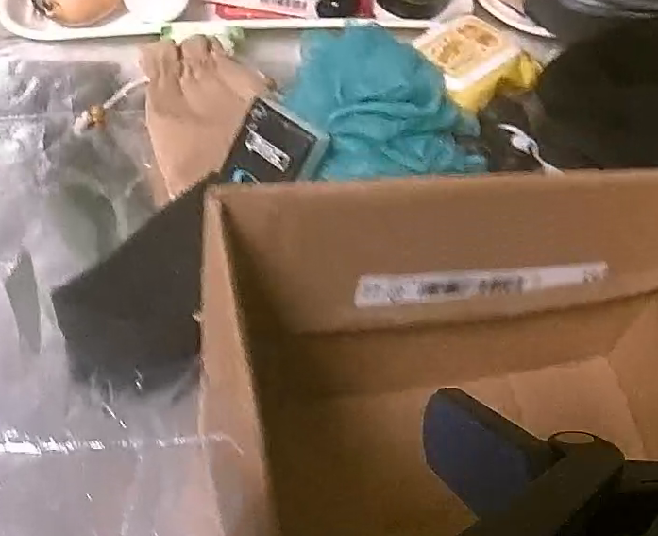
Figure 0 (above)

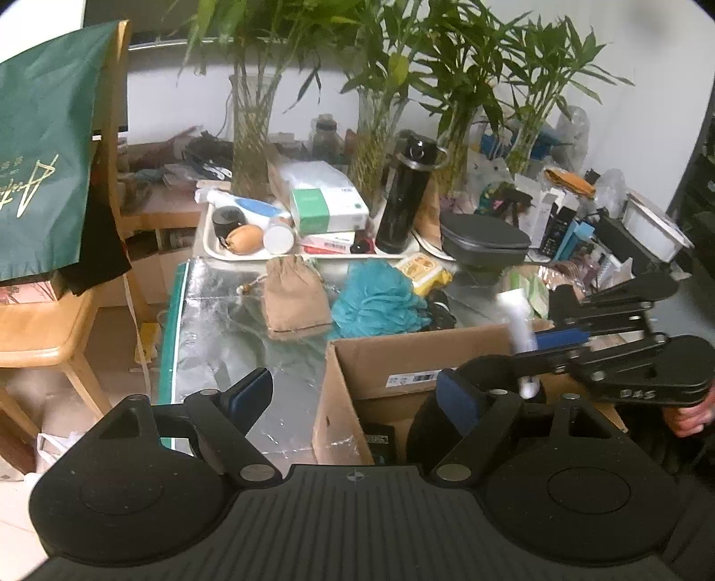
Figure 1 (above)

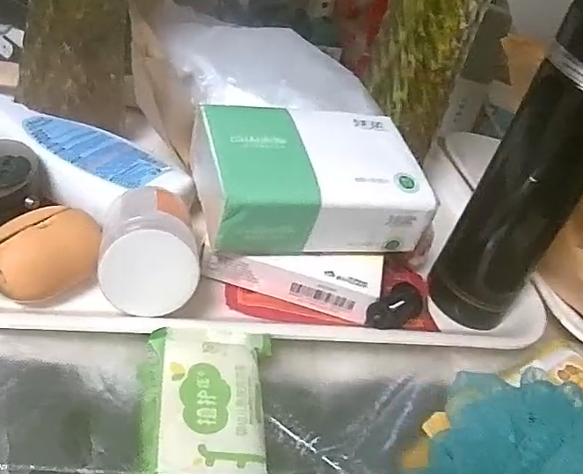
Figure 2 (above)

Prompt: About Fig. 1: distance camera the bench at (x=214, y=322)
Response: 45.2 cm

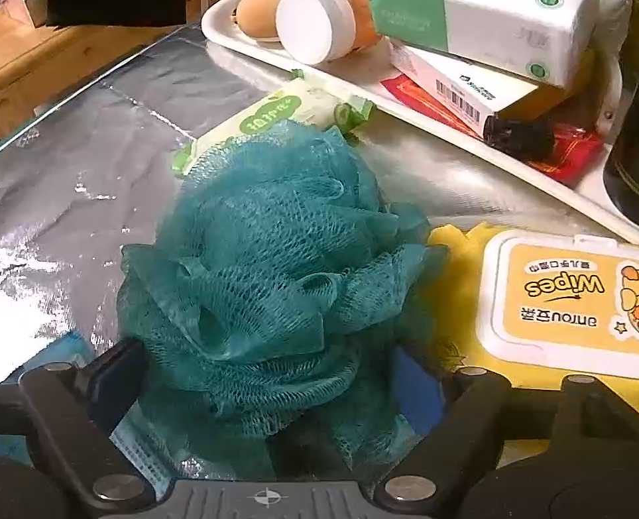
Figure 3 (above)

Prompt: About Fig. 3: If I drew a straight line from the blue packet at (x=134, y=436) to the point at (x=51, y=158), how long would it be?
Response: 23.2 cm

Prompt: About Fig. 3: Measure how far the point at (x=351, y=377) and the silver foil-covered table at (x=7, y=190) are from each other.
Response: 29.5 cm

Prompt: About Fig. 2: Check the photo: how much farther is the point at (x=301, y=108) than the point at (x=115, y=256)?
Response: 10.4 cm

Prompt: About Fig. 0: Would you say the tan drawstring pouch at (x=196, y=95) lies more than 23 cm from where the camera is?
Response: yes

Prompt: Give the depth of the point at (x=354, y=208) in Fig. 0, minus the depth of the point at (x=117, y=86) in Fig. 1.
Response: -19.7 cm

